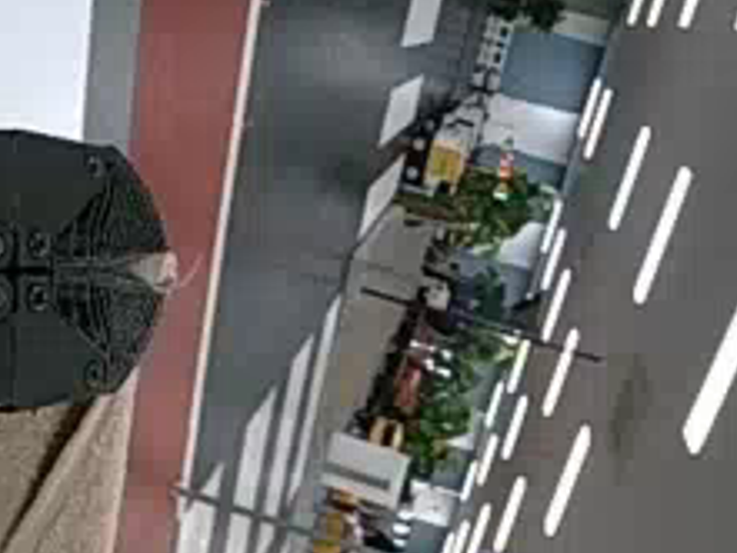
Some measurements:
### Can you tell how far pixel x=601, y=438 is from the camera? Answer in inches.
Pixel x=601, y=438 sits about 256.5 in away.

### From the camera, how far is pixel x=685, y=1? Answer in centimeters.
The depth is 816.9 cm.

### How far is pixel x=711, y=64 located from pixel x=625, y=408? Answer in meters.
Just about 3.140 m.

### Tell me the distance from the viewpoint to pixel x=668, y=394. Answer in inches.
Roughly 198.4 in from the viewpoint.

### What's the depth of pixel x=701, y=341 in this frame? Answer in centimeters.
Pixel x=701, y=341 sits about 461.5 cm away.

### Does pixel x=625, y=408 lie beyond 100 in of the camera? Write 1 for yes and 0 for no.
1

